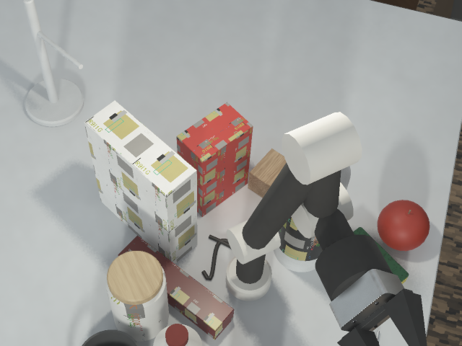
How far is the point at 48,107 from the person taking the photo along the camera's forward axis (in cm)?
136.2

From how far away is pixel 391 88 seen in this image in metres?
1.430

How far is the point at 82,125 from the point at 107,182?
8.58 inches

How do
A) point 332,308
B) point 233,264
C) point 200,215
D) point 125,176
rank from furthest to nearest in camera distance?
point 200,215 → point 233,264 → point 125,176 → point 332,308

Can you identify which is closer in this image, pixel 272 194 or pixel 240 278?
pixel 272 194

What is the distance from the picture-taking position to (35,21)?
3.927 feet

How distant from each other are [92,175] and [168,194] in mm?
312

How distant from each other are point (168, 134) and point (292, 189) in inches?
22.61

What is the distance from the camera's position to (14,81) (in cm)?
140.8

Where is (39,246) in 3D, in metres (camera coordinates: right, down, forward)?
(-0.308, 0.118, 1.227)

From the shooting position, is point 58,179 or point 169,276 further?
point 58,179

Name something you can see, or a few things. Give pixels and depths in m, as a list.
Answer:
- jar (138, 295): 1.027 m

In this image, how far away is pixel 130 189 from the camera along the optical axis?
112.3 cm

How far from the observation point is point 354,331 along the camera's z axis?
820mm

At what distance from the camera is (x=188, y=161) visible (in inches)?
46.09

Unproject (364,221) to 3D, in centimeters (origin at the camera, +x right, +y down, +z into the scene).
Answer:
(22.2, 8.1, 127.2)

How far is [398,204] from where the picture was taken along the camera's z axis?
121.0cm

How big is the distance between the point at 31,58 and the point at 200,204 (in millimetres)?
469
